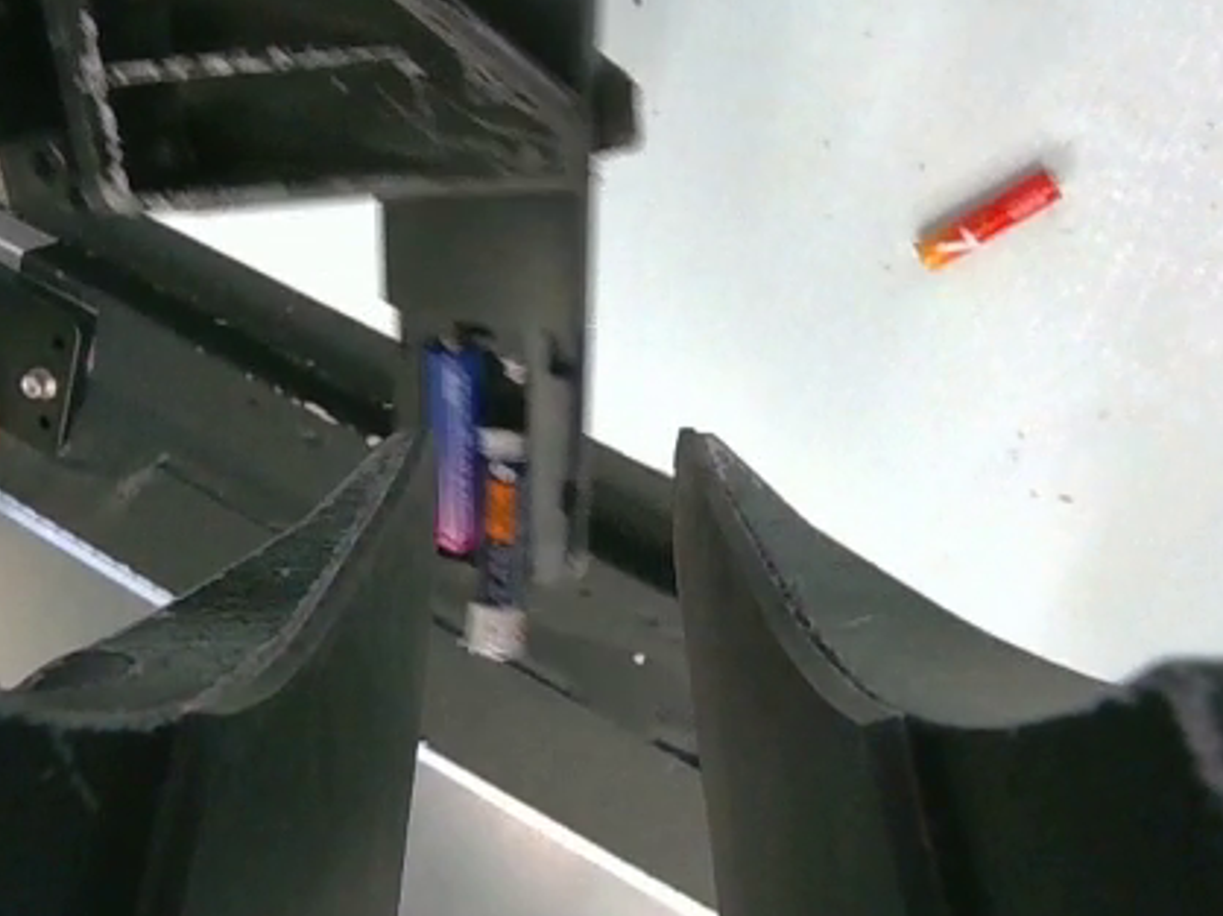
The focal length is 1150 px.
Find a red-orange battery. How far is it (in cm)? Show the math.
Location: (1034, 191)
Edges: (922, 260), (1052, 182)
Span in pixels = sqrt((1052 - 922)**2 + (260 - 182)**2) = 152 px
True span ~ 4.3 cm
Distance = focal length * true span / span in pixels = 1150 * 4.3 / 152 = 32.5 cm
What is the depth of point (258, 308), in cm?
45.5
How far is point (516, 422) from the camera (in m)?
0.213
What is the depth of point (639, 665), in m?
0.427
